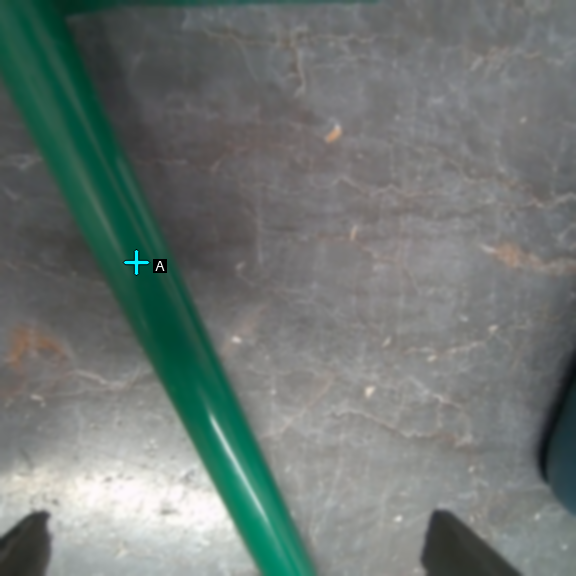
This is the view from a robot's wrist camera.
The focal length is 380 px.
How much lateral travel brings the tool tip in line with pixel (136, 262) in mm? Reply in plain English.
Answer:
About 29 millimeters to the left, I think.
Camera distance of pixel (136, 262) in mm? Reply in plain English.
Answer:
About 111 millimeters.
